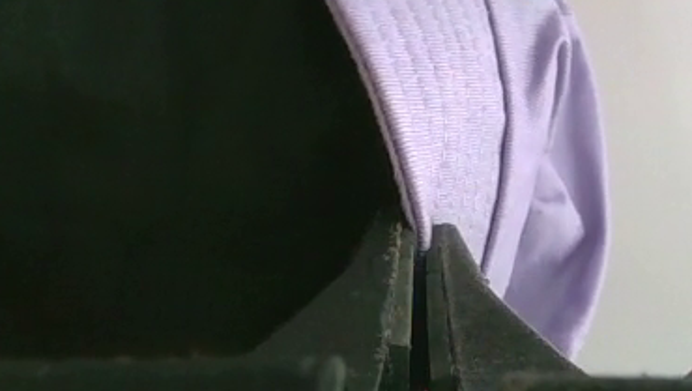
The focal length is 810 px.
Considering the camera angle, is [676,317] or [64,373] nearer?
[64,373]

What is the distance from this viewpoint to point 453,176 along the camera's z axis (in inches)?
5.36

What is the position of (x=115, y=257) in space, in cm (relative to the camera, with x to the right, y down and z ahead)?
(-3.6, 1.0, 13.4)

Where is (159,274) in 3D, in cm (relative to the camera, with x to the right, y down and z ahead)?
(-3.0, 1.2, 13.5)

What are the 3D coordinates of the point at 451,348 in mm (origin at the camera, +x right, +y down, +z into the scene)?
(11, 16, 86)

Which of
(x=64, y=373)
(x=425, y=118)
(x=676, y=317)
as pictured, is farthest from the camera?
(x=676, y=317)

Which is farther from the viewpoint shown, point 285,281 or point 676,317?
point 676,317

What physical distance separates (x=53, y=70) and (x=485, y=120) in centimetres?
7.2

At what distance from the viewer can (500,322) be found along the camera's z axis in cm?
9.4

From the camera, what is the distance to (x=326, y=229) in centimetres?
13.8

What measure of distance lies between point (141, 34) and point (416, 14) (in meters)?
0.04

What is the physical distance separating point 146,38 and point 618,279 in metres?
0.82

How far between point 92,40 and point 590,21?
2.397 feet

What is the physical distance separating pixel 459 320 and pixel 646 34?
2.527 ft

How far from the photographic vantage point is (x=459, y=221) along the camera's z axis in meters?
0.14

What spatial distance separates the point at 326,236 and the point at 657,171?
30.30 inches

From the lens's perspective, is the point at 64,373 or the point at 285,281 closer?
the point at 64,373

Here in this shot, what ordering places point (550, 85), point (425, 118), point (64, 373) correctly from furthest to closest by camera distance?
point (550, 85) > point (425, 118) > point (64, 373)

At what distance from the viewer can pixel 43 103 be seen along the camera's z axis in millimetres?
129

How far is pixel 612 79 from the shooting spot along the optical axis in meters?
0.80

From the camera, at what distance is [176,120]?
5.32 inches

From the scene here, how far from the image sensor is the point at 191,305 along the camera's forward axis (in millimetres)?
136

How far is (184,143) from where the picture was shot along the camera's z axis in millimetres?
135
